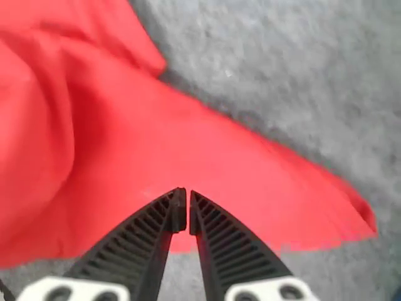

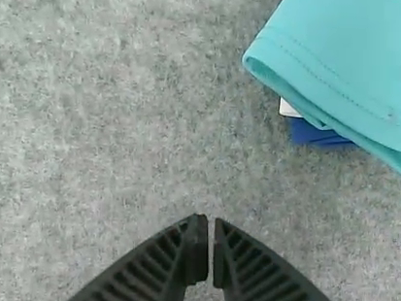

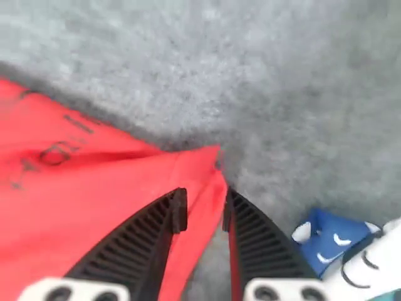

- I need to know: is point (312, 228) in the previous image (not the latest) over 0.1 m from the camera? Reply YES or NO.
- YES
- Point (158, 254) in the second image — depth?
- 0.116 m
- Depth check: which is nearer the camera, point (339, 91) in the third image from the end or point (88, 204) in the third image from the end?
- Point (339, 91) in the third image from the end
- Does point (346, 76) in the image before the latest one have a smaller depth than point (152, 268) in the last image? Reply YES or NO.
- NO
